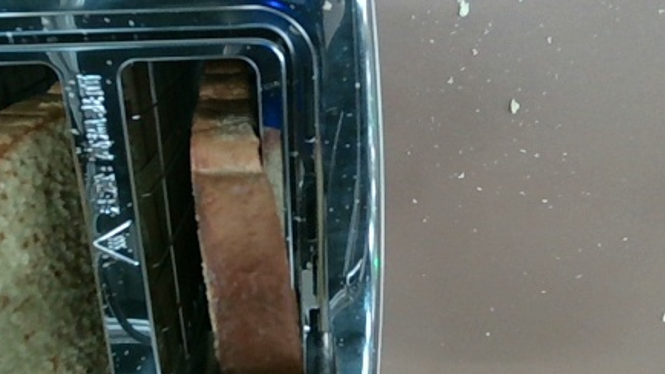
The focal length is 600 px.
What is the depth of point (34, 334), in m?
0.17
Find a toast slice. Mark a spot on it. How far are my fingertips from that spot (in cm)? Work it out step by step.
Where the fingertips would meet: pixel (266, 365), depth: about 16.4 cm
Toast slice: pixel (250, 287), depth: about 13.9 cm
Ahead = object depth - fingertip depth = 13.9 - 16.4 = -2.5 cm
Right of the fingertips: about -0.2 cm
Down from the fingertips: about -2.8 cm
Distance = sqrt(ahead^2 + right^2 + down^2) = sqrt((-2.5)^2 + (-0.2)^2 + (-2.8)^2) = 3.8 cm
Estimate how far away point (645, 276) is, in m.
0.38
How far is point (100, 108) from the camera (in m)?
0.16
